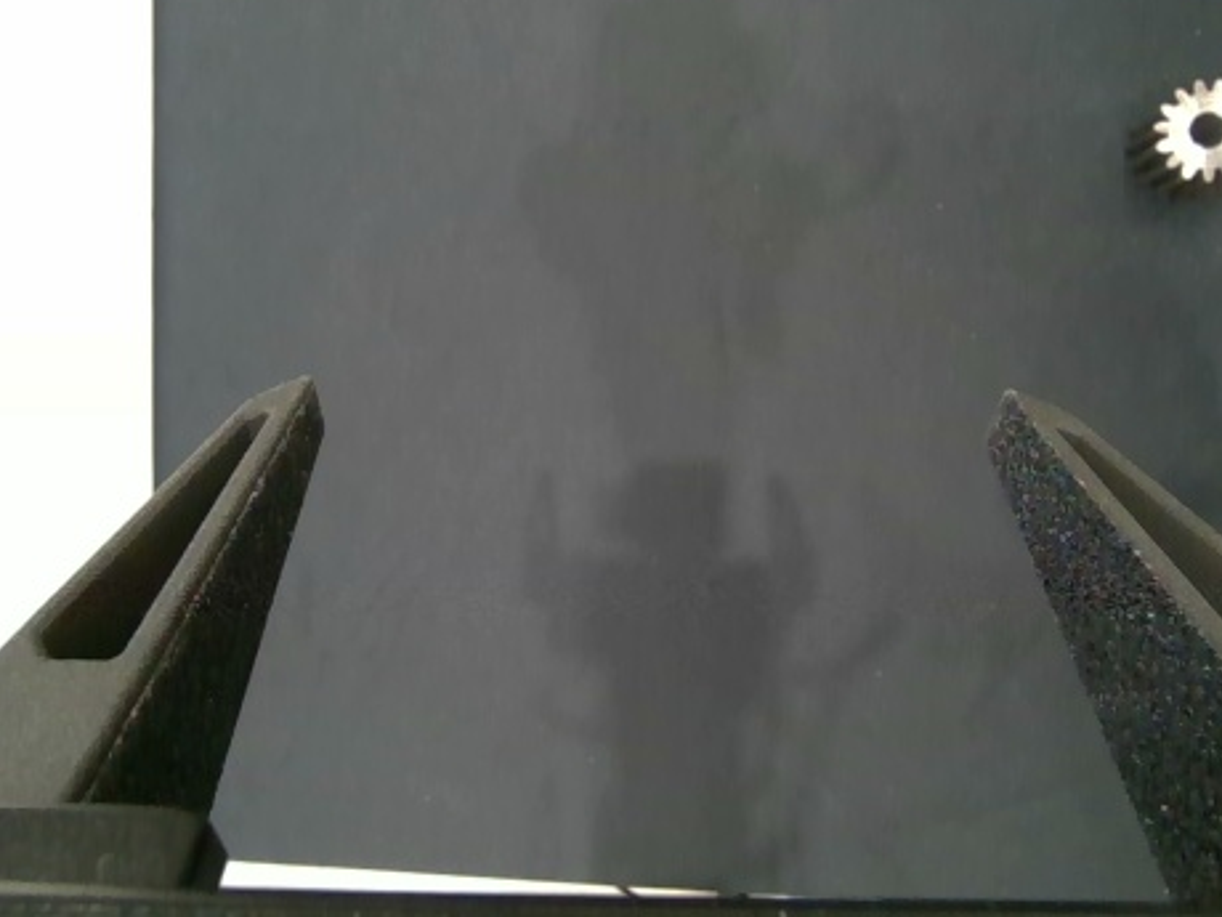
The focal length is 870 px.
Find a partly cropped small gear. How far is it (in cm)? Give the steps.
Location: (1188, 150)
Edges: (1192, 90), (1204, 182)
Span in the image = √((1204 - 1192)² + (182 - 90)²) = 93 px
Actual span ≈ 4.0 cm
Distance from the camera = focal length × actual span / span in the image = 870 × 4.0 / 93 = 37.4 cm
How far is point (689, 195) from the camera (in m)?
0.407
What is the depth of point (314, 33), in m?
0.425
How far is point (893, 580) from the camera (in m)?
0.397
